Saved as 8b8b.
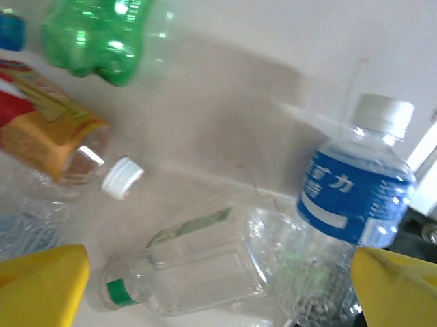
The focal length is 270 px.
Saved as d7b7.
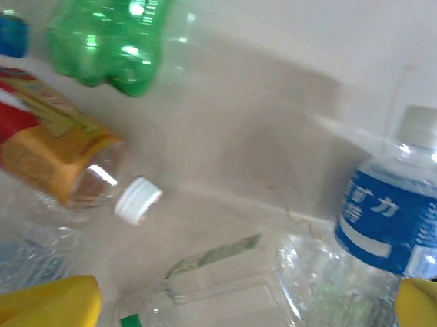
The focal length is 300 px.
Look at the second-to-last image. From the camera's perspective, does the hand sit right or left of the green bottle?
Right
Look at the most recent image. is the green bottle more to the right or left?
Left
